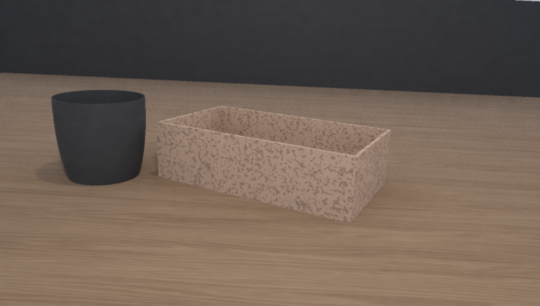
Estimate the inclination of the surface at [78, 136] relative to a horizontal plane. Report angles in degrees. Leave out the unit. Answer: 87
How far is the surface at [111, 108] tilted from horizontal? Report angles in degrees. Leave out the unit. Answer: 90
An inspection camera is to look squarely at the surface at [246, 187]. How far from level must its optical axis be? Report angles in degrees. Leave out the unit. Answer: 0
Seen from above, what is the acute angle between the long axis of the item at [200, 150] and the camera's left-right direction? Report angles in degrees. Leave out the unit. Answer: 28
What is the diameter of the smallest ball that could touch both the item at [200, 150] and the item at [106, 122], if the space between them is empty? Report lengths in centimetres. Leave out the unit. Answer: 1.4
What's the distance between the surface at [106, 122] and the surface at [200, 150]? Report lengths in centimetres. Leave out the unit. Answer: 9.0
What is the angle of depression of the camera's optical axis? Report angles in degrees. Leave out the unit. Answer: 16
